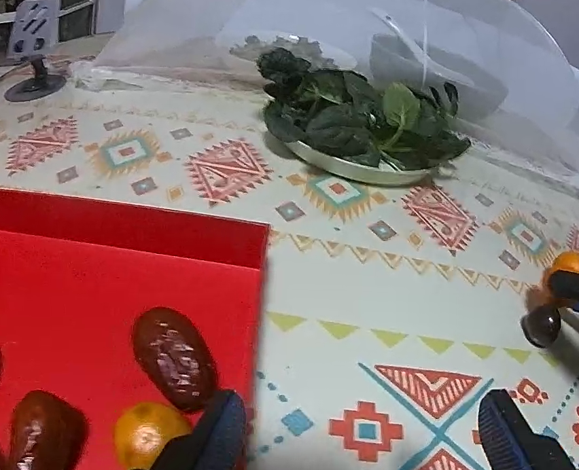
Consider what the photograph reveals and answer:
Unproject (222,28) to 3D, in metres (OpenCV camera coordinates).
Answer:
(-0.092, -0.258, 0.474)

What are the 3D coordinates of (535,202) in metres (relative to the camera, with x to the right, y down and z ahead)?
(0.269, -0.043, 0.405)

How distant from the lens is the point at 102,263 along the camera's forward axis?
234 millimetres

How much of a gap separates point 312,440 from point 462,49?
0.51 meters

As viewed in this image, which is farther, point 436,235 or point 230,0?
point 230,0

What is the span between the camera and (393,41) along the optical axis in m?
0.52

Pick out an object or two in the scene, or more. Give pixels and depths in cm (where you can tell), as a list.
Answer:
- red tray [47,267]: 22.3 cm
- clear mesh food cover [353,30]

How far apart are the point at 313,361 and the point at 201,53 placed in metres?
0.40

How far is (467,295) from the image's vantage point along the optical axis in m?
0.27

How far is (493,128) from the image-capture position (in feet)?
1.43

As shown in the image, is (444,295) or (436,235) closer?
(444,295)

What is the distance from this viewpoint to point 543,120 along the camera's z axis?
0.44 m

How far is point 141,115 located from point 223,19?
0.593 ft

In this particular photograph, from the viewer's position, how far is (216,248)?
0.24 meters

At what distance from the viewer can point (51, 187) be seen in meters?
0.29

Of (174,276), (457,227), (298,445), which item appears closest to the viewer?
(298,445)

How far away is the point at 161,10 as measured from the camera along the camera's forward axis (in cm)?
43.7
